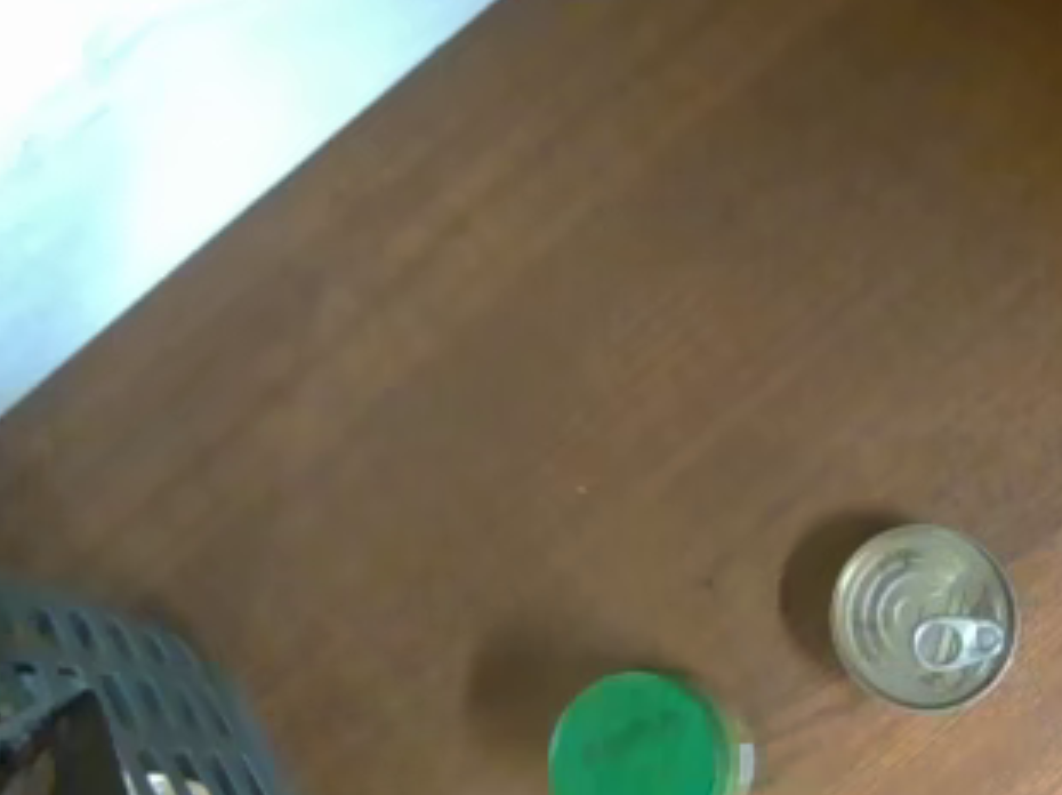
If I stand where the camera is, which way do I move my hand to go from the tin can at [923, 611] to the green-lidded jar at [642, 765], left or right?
Left
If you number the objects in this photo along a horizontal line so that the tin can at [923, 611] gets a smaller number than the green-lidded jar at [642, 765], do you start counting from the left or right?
Right
